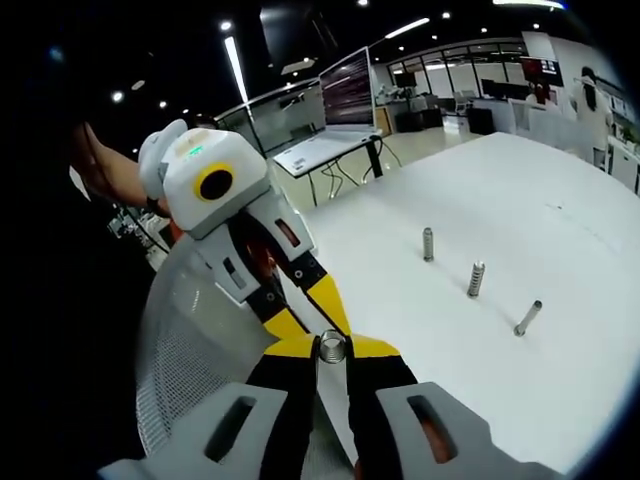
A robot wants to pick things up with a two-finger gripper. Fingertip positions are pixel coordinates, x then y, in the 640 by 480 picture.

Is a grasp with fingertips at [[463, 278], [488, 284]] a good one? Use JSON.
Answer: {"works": true}

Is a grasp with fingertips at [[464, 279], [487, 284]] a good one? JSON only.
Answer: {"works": true}

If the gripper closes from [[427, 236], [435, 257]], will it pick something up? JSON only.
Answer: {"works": true}

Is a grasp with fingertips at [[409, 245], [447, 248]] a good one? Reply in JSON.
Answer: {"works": true}

